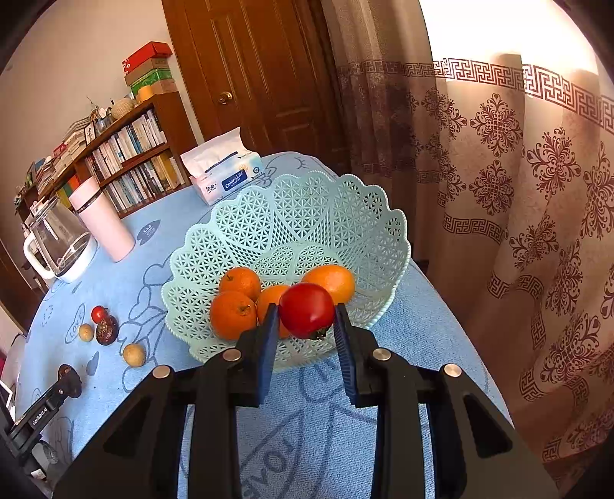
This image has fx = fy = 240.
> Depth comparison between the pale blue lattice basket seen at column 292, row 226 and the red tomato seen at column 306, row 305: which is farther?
The pale blue lattice basket.
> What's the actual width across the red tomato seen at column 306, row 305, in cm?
About 3 cm.
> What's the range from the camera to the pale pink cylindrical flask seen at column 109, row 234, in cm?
About 31 cm.
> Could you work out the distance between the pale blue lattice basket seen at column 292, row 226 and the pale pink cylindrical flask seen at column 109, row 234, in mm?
About 338 mm.
